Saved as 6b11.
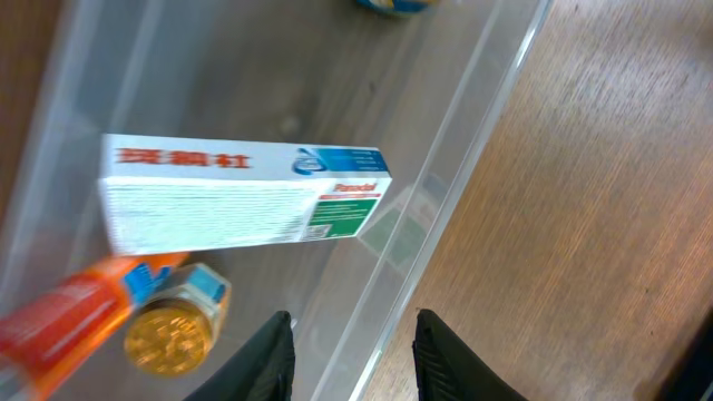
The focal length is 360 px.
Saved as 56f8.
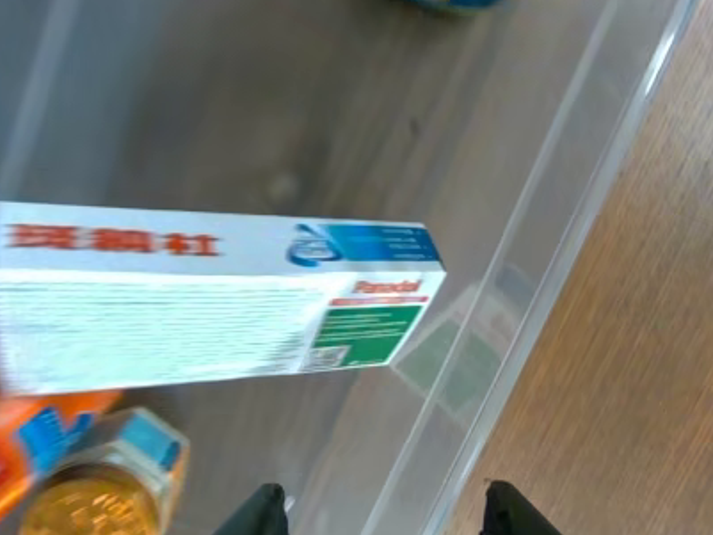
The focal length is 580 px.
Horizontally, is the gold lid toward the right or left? left
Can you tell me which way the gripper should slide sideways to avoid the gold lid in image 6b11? right
